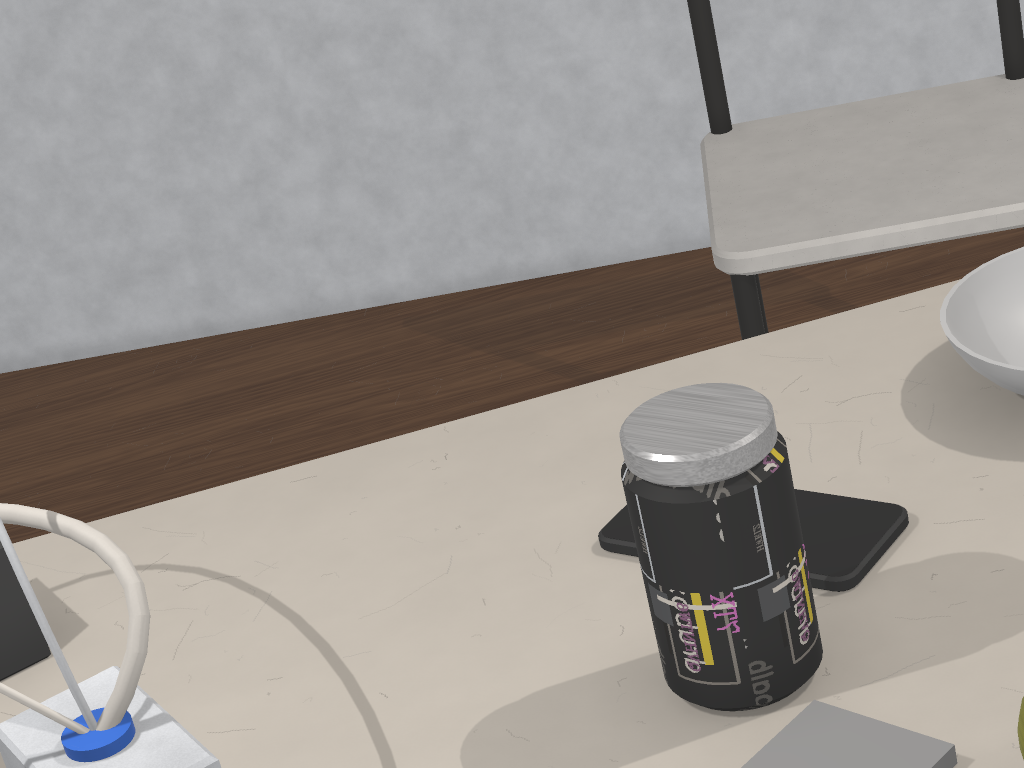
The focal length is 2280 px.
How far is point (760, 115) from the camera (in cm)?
365.9
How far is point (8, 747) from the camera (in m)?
0.831
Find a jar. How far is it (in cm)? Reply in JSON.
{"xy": [720, 546], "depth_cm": 93.8}
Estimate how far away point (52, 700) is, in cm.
85.0
